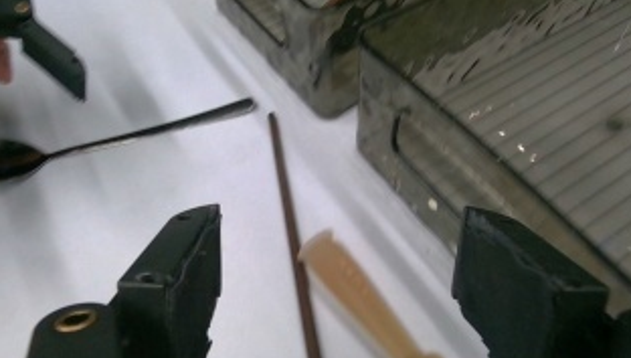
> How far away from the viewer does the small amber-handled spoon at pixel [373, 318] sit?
Roughly 0.191 meters.
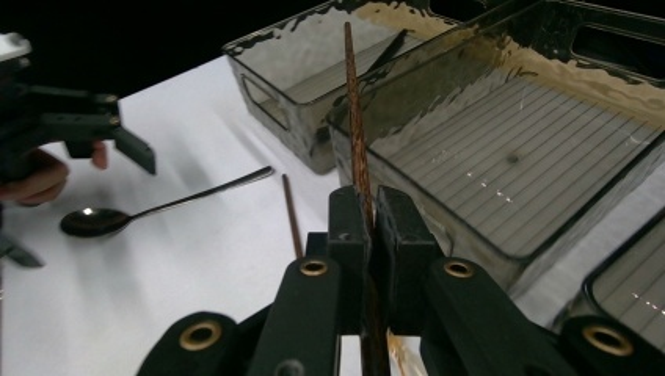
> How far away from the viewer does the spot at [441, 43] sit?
Roughly 0.296 meters.
